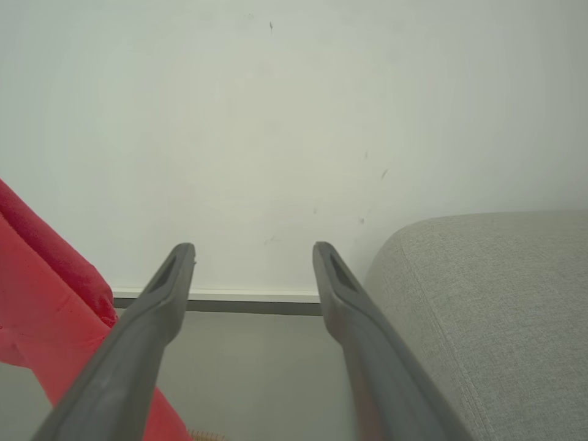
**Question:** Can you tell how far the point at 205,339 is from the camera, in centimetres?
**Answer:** 66.1 centimetres or so.

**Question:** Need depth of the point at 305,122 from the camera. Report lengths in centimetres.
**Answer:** Around 51.9 centimetres.

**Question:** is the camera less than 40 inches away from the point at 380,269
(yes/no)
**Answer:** Yes.

